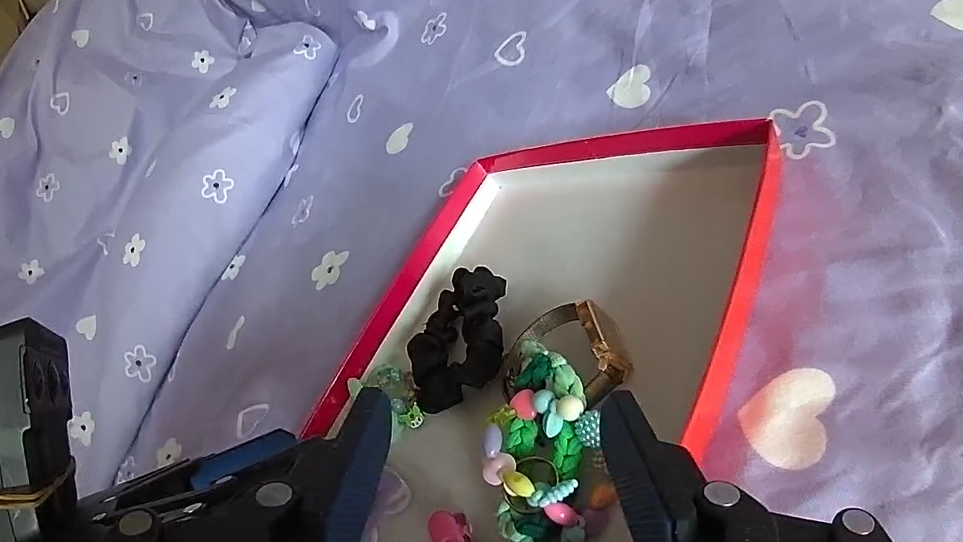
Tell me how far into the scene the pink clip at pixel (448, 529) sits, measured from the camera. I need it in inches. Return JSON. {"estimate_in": 7.3}
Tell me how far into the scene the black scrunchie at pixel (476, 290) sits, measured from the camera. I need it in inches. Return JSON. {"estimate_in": 10.4}
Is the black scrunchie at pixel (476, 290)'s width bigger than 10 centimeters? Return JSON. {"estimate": false}
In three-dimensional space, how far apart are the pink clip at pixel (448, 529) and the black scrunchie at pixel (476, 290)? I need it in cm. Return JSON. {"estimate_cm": 12.6}
